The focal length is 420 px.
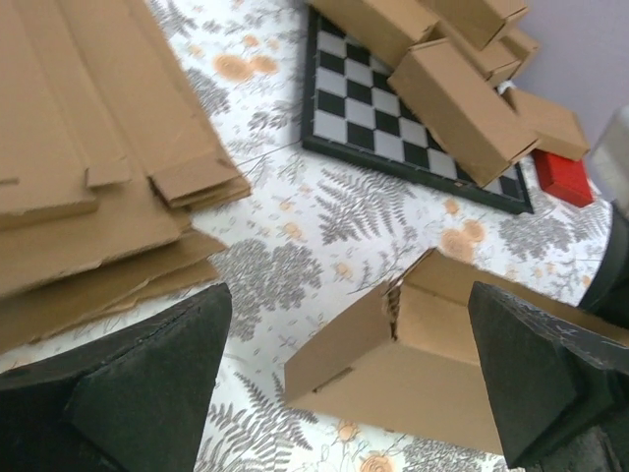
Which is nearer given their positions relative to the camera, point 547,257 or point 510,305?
point 510,305

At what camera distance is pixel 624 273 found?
0.624 feet

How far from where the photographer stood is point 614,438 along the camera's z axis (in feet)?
0.201

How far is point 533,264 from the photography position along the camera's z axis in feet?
1.638

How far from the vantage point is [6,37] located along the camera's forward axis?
0.357 m

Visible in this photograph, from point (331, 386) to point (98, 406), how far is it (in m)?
0.181

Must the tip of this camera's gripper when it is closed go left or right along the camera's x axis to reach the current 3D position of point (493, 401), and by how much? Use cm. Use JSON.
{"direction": "right", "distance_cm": 4.0}

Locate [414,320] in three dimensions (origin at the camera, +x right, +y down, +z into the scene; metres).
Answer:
(0.047, 0.039, 0.195)

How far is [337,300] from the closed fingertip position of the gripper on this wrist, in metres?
0.228

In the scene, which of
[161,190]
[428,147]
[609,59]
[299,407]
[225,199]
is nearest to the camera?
[299,407]

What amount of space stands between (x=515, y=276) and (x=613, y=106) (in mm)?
376

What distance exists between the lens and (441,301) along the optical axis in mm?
205

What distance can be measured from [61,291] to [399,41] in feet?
1.470

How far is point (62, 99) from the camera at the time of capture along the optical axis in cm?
34.7

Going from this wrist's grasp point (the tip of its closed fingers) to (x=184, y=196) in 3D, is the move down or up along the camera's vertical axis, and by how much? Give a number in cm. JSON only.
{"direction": "up", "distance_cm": 4.9}

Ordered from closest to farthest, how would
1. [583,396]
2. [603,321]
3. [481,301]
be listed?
[583,396], [481,301], [603,321]

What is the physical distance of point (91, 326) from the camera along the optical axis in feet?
0.970

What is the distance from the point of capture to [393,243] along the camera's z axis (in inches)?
16.97

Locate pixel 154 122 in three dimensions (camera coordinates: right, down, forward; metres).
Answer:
(-0.131, -0.094, 0.363)

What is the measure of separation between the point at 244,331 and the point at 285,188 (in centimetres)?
14.8

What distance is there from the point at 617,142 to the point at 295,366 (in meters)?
0.218

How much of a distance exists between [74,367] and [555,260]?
0.569 meters

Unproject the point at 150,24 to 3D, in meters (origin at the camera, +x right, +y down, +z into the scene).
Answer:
(-0.159, -0.207, 0.430)

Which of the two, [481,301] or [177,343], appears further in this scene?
[481,301]

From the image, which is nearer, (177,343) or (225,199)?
(177,343)

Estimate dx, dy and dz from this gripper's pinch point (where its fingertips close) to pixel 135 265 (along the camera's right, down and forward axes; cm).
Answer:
(-12.6, -0.2, 13.2)

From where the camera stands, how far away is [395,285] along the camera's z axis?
0.203 m
